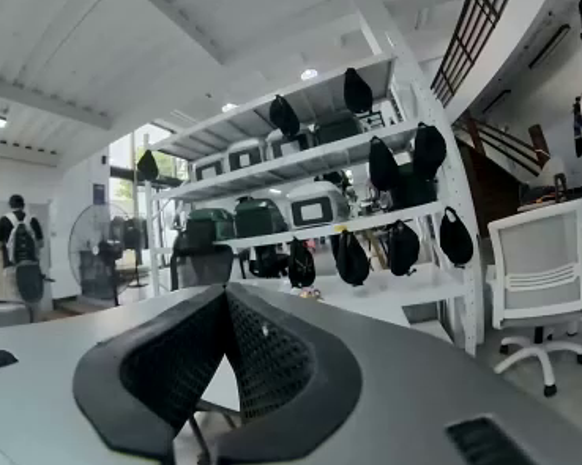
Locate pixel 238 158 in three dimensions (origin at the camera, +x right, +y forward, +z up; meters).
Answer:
(-0.338, 1.519, 0.492)

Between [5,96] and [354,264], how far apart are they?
3516 millimetres

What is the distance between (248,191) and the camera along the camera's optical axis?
2019 millimetres

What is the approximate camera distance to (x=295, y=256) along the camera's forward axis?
129.5 cm

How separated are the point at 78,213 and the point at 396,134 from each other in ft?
16.062

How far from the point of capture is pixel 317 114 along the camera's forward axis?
1694 mm

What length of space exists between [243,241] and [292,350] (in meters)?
1.359

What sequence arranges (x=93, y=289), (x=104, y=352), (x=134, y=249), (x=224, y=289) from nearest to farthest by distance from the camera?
(x=104, y=352), (x=224, y=289), (x=93, y=289), (x=134, y=249)

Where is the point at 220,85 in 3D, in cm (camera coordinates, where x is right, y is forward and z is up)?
(-68.3, 207.7, 151.0)

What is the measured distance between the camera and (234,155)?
1.524 meters

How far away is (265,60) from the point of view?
6.263 ft

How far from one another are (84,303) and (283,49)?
4454 millimetres

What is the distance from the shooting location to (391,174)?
112.6 cm

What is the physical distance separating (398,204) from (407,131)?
396 mm

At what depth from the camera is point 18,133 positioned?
185.3 cm

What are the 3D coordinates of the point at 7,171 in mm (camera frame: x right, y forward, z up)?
(-4475, 2036, 677)

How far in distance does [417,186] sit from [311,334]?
4.814ft

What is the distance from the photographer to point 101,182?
373.9 centimetres

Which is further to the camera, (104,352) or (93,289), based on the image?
(93,289)

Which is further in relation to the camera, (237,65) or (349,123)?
(237,65)

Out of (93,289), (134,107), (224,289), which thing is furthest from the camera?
(93,289)

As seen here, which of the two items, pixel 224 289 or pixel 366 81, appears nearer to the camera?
pixel 224 289

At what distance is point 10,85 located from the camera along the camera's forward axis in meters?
1.061
